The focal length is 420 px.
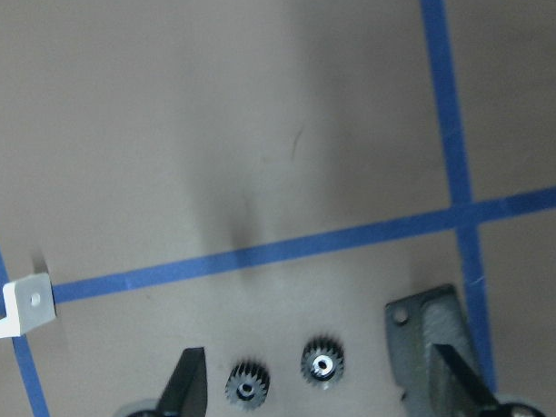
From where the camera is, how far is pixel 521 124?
0.704ft

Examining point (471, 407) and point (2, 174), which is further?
point (2, 174)

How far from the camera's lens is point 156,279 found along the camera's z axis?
242 millimetres

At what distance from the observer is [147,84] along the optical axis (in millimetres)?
233

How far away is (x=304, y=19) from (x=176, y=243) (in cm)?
14.1

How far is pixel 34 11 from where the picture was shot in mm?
232

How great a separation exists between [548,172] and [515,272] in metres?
0.055

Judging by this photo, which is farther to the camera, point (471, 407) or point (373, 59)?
point (373, 59)

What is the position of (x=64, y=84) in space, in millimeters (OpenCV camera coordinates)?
(-118, -68, 234)

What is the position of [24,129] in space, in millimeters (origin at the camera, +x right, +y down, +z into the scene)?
(-142, -44, 238)

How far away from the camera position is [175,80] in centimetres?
23.2

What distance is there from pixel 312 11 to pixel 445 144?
9.9 centimetres

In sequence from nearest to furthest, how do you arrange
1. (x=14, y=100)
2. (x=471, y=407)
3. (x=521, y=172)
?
(x=471, y=407) < (x=521, y=172) < (x=14, y=100)

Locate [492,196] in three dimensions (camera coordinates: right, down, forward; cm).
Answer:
(11.3, -0.6, 21.9)

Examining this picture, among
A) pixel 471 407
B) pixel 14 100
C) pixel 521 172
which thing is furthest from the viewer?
pixel 14 100

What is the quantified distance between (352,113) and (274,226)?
0.075 m

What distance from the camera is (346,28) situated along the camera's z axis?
0.220 m

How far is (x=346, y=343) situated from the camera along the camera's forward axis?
23.7cm

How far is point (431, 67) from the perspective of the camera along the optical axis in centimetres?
21.7

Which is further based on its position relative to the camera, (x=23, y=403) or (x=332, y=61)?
(x=23, y=403)

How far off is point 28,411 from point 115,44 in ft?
0.731

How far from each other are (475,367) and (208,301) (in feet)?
0.493

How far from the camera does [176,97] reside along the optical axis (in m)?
0.232
